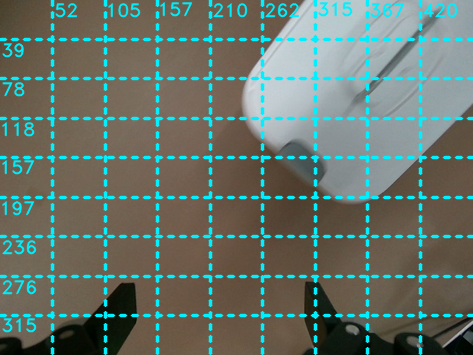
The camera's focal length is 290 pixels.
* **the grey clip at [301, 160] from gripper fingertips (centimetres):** 22
